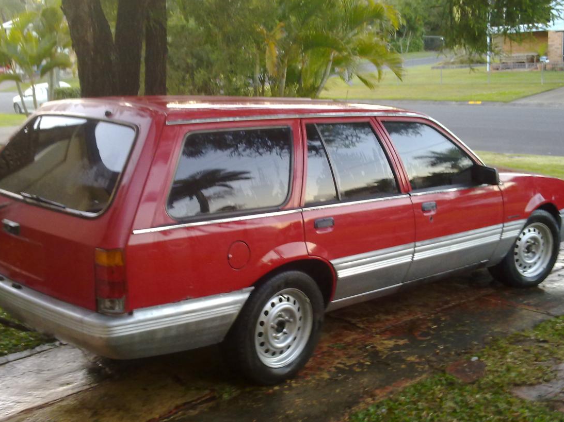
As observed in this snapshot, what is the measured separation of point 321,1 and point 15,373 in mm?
7306

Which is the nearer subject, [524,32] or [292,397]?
[292,397]

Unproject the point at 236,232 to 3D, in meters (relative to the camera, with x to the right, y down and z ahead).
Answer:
(-0.26, 0.12, 4.13)

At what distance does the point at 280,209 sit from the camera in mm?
4399

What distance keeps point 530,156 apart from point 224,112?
11367 mm

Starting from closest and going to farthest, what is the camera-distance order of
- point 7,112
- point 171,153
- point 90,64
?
point 171,153 → point 90,64 → point 7,112

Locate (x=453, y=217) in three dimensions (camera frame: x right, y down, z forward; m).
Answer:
(1.29, 0.05, 5.49)

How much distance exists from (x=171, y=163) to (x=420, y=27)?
52.5 m

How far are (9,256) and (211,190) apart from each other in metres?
1.29

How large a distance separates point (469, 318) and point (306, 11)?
5.95 meters

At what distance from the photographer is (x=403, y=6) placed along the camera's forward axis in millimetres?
41794

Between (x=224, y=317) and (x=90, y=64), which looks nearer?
(x=224, y=317)

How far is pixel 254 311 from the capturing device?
4261 millimetres

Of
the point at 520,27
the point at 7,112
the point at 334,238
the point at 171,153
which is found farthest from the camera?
the point at 7,112

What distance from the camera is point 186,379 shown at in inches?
181

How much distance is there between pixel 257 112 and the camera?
450 cm

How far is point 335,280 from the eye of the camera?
4.76 m

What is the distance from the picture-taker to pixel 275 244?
4314 millimetres

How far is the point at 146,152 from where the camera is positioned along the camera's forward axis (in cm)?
388

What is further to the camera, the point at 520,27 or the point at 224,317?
the point at 520,27

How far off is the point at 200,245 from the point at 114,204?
52 cm

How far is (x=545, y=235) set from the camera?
653cm

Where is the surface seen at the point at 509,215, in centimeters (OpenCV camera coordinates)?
(186, 4, 598)
